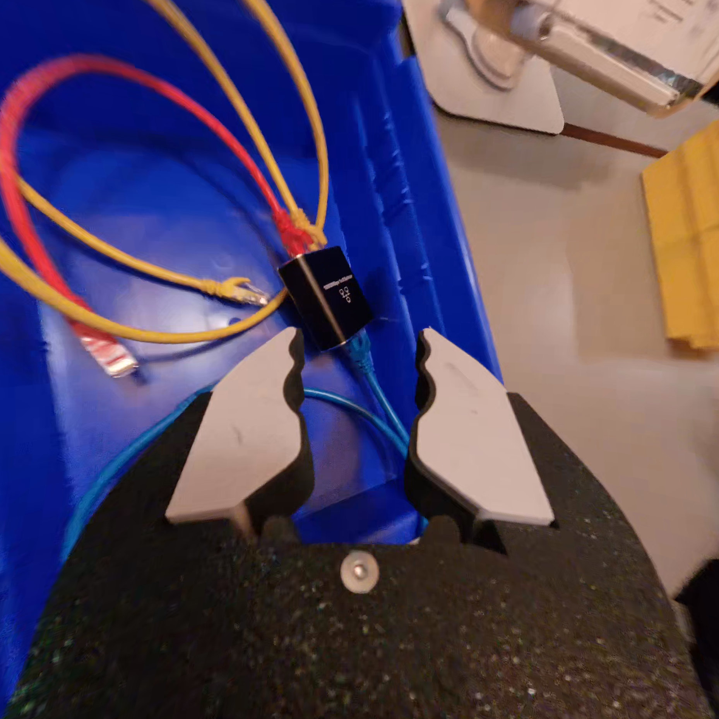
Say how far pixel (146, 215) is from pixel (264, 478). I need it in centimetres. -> Roughly 20.1 cm.
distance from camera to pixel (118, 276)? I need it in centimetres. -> Roughly 18.2 cm.
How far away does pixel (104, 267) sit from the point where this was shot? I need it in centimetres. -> Roughly 18.0 cm.
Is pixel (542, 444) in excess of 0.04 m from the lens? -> Yes.
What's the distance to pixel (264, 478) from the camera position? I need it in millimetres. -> Roughly 67 mm.
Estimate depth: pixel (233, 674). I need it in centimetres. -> Roughly 4.0 cm.
